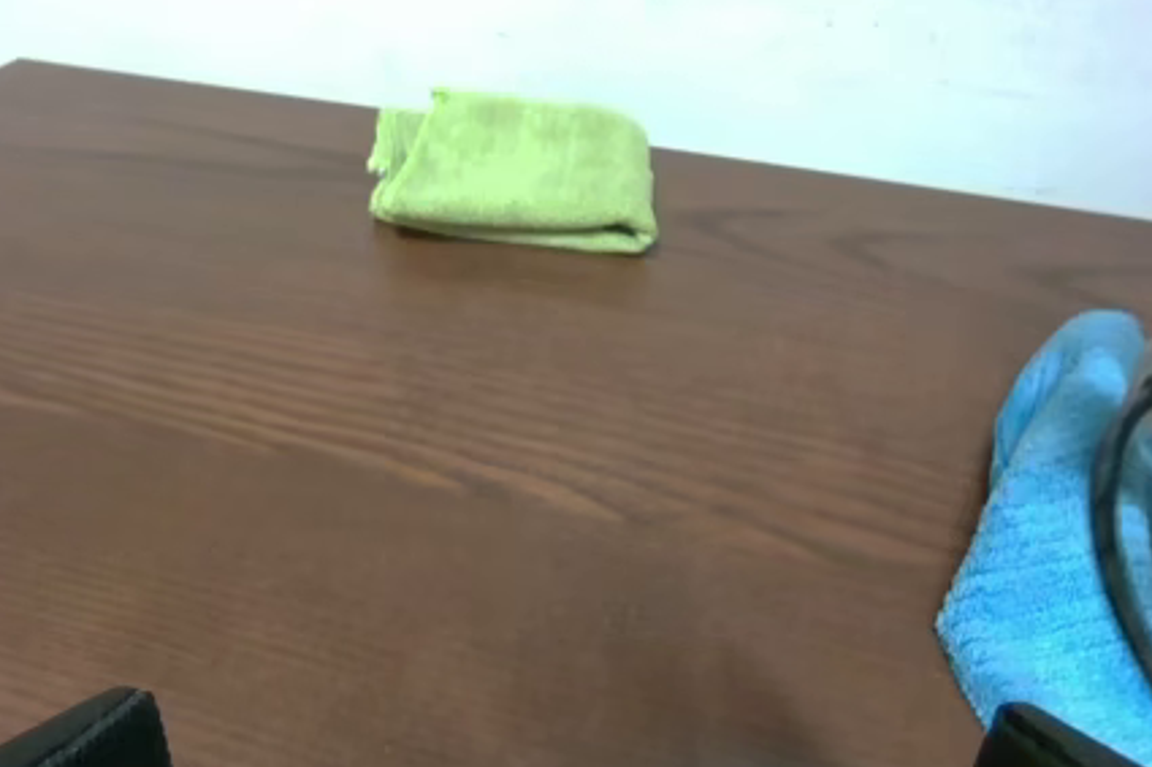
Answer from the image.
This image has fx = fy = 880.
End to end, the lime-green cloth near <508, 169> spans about 15.7 cm.
